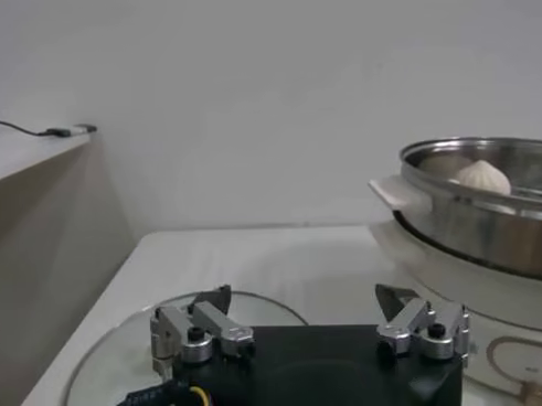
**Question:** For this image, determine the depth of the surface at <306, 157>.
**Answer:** I'd estimate 732 mm.

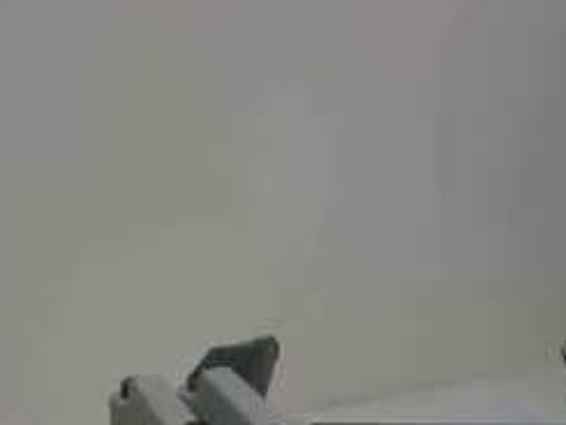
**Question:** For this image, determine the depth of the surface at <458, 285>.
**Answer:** I'd estimate 686 mm.

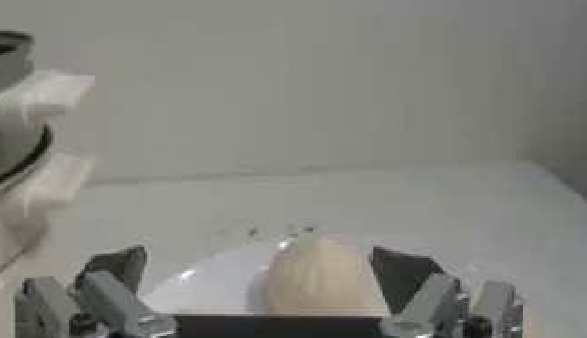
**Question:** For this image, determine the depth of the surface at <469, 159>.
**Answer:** I'd estimate 769 mm.

